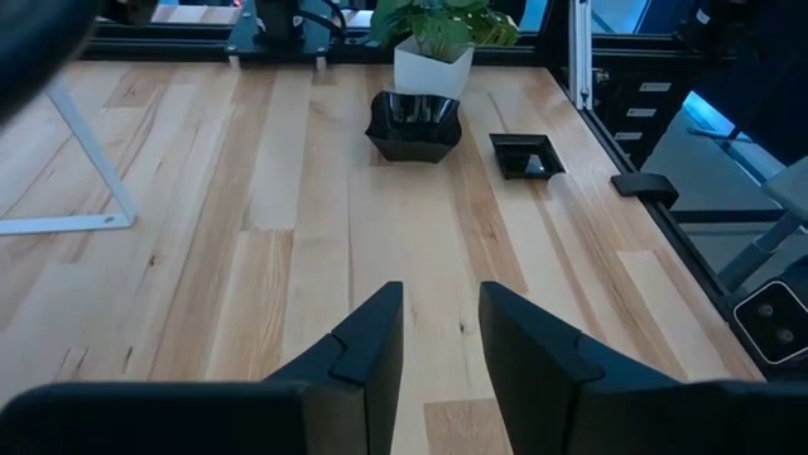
### Starting from the current fingertip position, how should the arm move in the gripper frame to reach the dark rounded dish located at (x=413, y=132) in centimetres? Roughly is fine.
Left by 0 centimetres, up by 1 centimetre, forward by 33 centimetres

### distance gripper fingertips→the white pot located at (x=424, y=76) in centimetres? Roughly is fine.
37 centimetres

### Along the line the hand is pointing, how far ahead of the fingertips does the square black mini plate located at (x=528, y=159) lie in centimetres? Roughly is fine.
31 centimetres

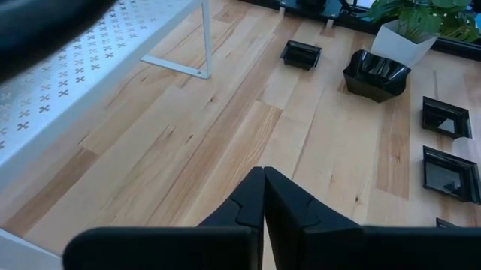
### distance gripper fingertips→the small black dish located at (x=445, y=117) in centimetres? Roughly is fine.
38 centimetres

### Along the line the hand is pointing, how far ahead of the fingertips does the black plate located at (x=452, y=175) lie in centimetres? Roughly is fine.
17 centimetres

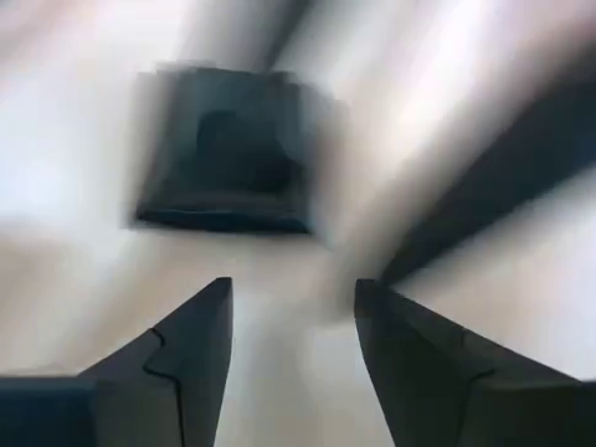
### distance gripper fingertips→the small square black dish located at (x=188, y=198) in centimetres? Roughly is fine.
5 centimetres

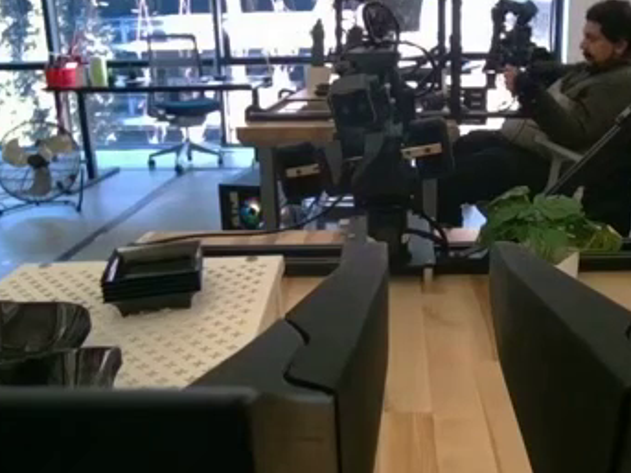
### distance gripper fingertips→the dark rounded dish located at (x=10, y=330) in centimetres? Roughly is fine.
33 centimetres

